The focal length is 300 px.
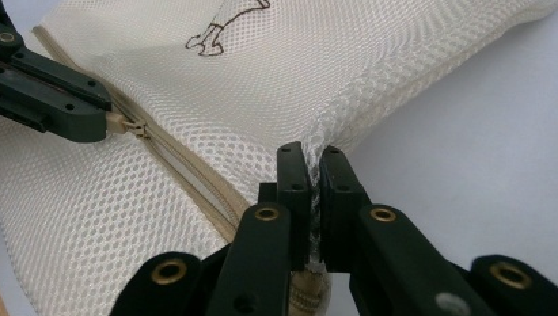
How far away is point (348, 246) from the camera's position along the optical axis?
0.077 m

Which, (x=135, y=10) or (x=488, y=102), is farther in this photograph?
(x=135, y=10)

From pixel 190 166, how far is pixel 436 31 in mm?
151

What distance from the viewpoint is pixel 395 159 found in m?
0.159

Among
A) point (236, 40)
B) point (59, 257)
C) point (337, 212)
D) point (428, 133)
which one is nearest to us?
point (337, 212)

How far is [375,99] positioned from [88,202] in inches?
4.60

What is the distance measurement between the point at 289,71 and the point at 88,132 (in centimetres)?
12.9

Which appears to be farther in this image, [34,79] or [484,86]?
[484,86]

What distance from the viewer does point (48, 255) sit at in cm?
10.6

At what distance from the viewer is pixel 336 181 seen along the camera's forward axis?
79 millimetres

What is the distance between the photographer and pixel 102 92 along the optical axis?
109 millimetres

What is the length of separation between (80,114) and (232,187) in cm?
7.1

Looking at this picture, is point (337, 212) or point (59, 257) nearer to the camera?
point (337, 212)

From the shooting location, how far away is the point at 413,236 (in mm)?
61

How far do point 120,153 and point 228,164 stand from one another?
5.1 cm

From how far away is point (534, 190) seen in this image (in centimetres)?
13.7

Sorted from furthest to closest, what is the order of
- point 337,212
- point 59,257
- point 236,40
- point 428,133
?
point 236,40, point 428,133, point 59,257, point 337,212

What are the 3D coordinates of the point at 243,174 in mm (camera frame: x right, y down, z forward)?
(-12, 6, 102)

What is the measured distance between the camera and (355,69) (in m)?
0.185

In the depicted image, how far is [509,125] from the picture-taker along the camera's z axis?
0.156 m

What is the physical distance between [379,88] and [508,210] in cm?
8.8

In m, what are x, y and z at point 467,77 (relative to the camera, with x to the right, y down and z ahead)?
(0.115, -0.049, 0.177)

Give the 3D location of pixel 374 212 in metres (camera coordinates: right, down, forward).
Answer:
(0.022, 0.013, 0.069)
